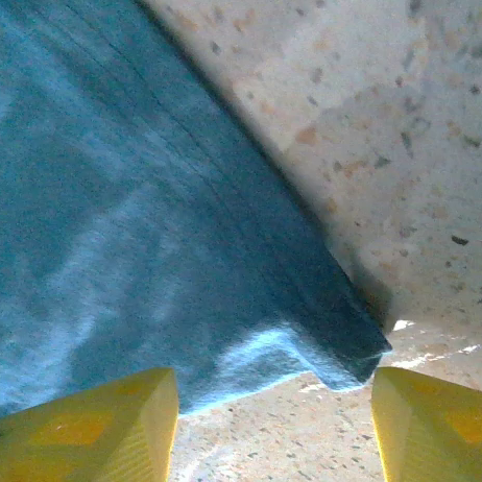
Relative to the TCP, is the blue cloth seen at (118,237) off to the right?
no
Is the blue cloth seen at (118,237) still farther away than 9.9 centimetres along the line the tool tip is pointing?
no
